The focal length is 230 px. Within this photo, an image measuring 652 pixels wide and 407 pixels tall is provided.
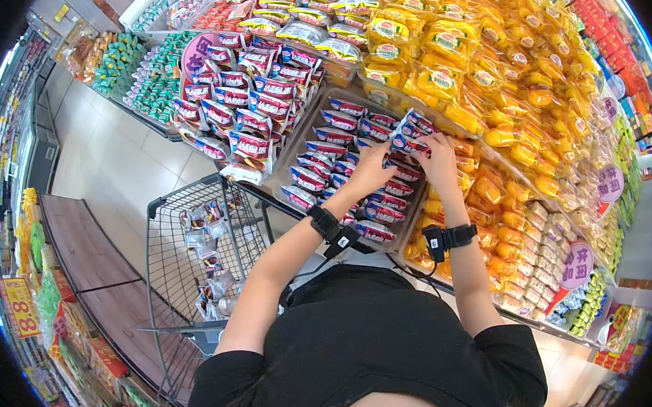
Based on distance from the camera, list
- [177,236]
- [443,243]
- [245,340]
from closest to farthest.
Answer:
[245,340] < [443,243] < [177,236]

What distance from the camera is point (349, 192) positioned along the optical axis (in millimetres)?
392

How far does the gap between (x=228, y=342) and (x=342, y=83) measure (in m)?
0.582

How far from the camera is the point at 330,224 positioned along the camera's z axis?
382mm

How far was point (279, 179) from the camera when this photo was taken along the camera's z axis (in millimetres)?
512

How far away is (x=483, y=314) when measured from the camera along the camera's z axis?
0.908 feet

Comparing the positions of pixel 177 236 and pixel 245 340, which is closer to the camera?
pixel 245 340

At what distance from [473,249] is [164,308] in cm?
93.1

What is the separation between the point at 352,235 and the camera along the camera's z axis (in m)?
0.390

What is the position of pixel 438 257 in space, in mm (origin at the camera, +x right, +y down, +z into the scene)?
(205, 100, 378)

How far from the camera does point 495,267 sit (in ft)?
1.322

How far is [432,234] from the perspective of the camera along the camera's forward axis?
1.248ft

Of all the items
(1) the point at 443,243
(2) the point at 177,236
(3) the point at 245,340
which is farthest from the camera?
(2) the point at 177,236

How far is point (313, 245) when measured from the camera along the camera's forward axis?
1.249ft

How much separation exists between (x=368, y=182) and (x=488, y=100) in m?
0.345

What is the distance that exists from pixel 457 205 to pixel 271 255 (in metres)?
0.322

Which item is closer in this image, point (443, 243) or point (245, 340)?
point (245, 340)

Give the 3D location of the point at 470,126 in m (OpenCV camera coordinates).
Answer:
(0.285, -0.150, 0.373)

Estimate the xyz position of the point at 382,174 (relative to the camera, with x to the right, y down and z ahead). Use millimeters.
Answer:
(104, -53, 416)

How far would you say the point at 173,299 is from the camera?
26.57 inches

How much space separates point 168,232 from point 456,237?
37.53 inches

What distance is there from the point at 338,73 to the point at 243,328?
541mm
